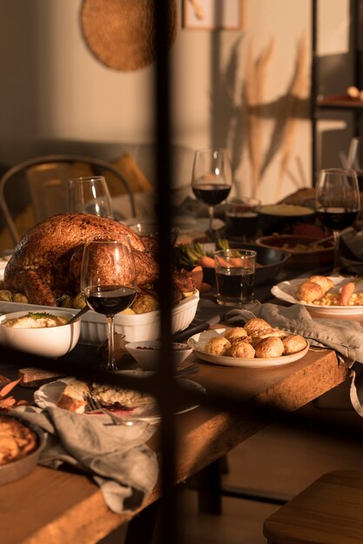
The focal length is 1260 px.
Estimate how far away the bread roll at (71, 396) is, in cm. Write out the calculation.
Edge pixels: (79, 380), (69, 411)
Real size ≈ 4.1 cm
Size in the image = sqrt((79 - 69)^2 + (411 - 380)^2) = 33 px
Distance from the camera = focal length * real size / size in the image = 1260 * 4.1 / 33 = 156.5 cm
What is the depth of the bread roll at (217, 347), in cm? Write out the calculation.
Edge pixels: (205, 346), (230, 346)
Real size ≈ 3.7 cm
Size in the image = 230 - 205 = 25 px
Distance from the camera = focal length * real size / size in the image = 1260 * 3.7 / 25 = 186.5 cm
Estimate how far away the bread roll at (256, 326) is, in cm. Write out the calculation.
Edge pixels: (243, 328), (269, 324)
Real size ≈ 3.9 cm
Size in the image = sqrt((269 - 243)^2 + (328 - 324)^2) = 26 px
Distance from the camera = focal length * real size / size in the image = 1260 * 3.9 / 26 = 189.0 cm
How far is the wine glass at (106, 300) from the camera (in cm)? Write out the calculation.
Edge pixels: (114, 236), (113, 369)
Real size ≈ 18.8 cm
Size in the image = sqrt((114 - 113)^2 + (369 - 236)^2) = 133 px
Distance from the camera = focal length * real size / size in the image = 1260 * 18.8 / 133 = 178.1 cm
